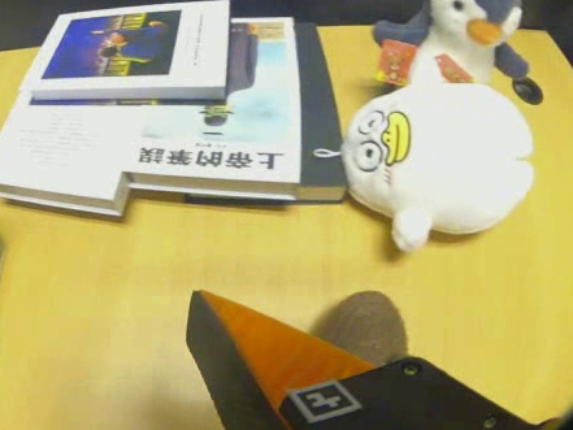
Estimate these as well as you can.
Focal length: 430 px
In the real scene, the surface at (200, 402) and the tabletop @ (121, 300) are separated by 13.8 cm, point to point.
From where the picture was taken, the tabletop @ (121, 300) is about 38.3 cm away.
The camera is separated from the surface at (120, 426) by 32.3 cm.
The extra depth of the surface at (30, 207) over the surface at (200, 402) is 8.1 cm.
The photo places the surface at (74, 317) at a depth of 36.9 cm.
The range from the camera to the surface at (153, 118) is 39.8 cm.
